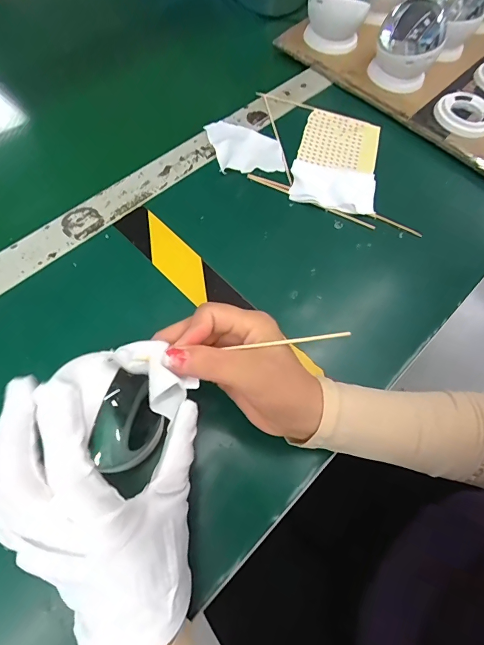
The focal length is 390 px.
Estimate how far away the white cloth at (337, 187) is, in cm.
41.8
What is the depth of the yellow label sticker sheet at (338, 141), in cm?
45.5
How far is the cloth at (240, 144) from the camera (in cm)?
43.7
